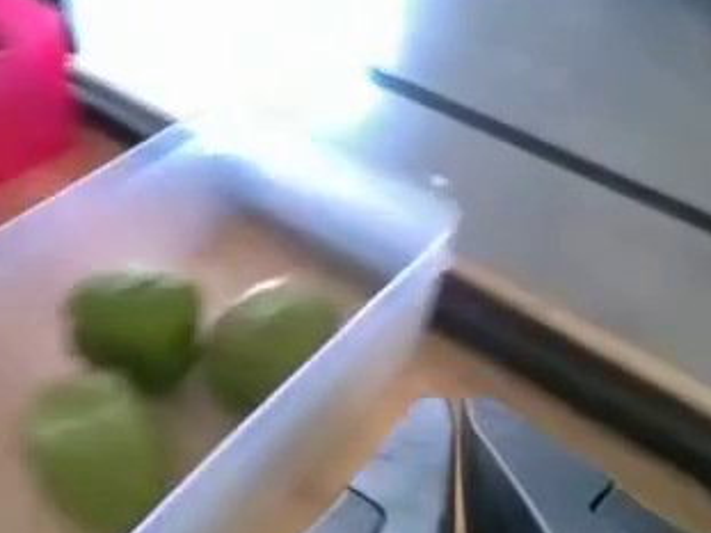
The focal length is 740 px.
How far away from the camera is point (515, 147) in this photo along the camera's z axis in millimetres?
1921

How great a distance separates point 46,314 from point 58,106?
0.149 metres

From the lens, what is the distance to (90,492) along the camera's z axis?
0.230 meters

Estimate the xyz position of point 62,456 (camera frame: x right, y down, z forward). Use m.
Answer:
(-0.089, 0.058, 0.230)

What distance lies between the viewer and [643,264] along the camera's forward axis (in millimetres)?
1604

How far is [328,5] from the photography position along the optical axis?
2507mm

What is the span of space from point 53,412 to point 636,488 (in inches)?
7.92

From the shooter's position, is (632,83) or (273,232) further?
(632,83)

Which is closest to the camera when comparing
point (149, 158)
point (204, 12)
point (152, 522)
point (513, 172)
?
point (152, 522)

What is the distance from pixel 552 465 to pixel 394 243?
0.698 feet

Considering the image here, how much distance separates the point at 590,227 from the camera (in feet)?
5.555

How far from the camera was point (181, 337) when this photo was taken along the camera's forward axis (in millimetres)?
276

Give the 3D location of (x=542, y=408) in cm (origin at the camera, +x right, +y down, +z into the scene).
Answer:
(7.4, 5.6, 28.6)

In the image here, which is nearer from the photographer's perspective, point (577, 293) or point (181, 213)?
point (181, 213)

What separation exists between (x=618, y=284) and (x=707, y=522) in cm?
137.9

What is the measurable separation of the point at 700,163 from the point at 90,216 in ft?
6.199

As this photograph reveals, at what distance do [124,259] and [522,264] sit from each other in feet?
4.531

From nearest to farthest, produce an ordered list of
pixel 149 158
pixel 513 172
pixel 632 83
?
pixel 149 158 < pixel 513 172 < pixel 632 83

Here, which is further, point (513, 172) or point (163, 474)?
point (513, 172)

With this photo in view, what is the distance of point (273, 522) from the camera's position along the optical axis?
253 mm

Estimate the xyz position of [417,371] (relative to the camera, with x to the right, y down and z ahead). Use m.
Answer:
(0.025, 0.043, 0.299)

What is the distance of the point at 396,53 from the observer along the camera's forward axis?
226.7 cm

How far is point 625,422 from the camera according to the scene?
10.65 inches
